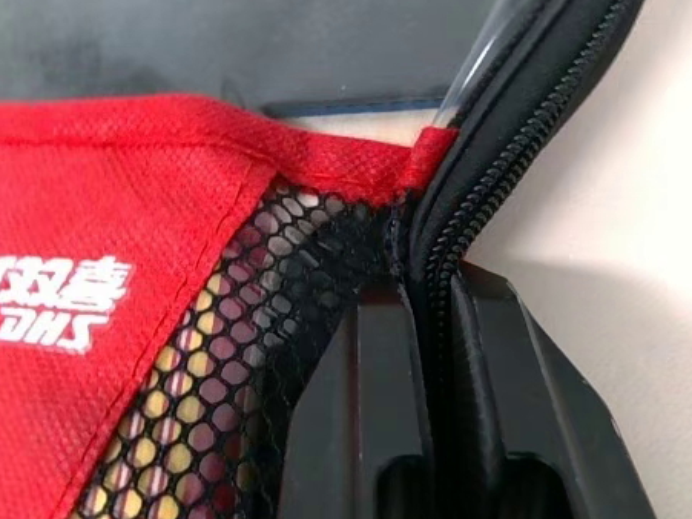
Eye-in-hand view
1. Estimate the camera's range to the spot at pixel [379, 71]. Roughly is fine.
11 cm
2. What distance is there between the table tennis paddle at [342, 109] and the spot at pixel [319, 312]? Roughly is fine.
4 cm
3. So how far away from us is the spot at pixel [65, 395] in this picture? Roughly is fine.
9 cm
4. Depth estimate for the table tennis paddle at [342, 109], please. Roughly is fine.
11 cm
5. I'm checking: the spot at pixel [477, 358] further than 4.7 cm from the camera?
yes
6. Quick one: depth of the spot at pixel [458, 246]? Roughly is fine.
9 cm
